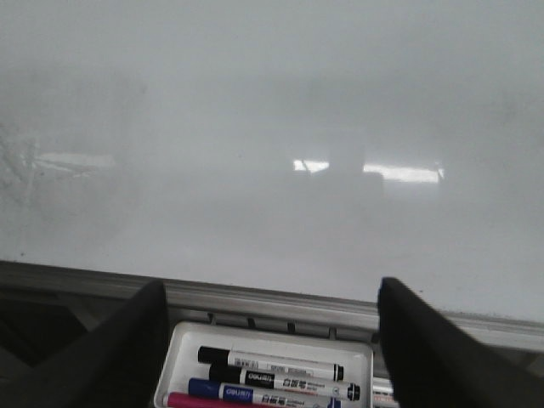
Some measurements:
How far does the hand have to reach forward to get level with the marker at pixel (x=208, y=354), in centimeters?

23.6 cm.

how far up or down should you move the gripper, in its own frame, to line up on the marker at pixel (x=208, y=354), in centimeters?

Down: 22.4 cm.

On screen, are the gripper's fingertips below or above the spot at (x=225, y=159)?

Below.

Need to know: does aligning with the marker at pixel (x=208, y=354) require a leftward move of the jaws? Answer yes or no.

Yes.

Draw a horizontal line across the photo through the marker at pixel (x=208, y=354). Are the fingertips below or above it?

Above.

